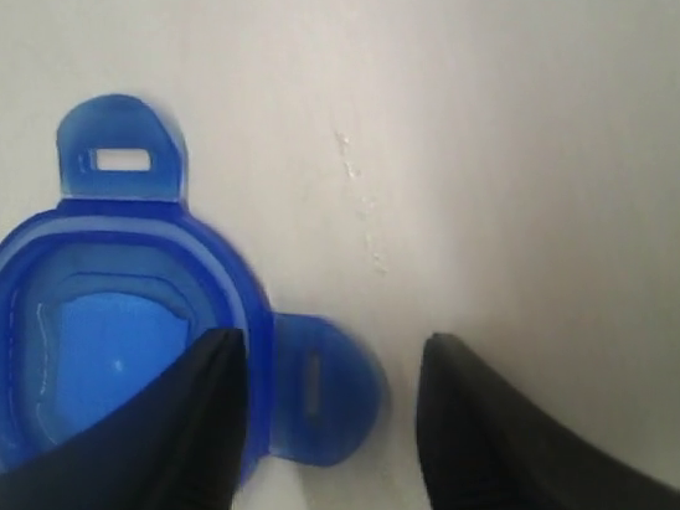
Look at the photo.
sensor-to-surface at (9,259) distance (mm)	158
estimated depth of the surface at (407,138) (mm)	129
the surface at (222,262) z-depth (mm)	141
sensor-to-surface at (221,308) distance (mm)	142
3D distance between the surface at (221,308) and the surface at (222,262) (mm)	11
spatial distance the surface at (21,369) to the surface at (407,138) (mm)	117
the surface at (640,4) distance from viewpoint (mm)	114
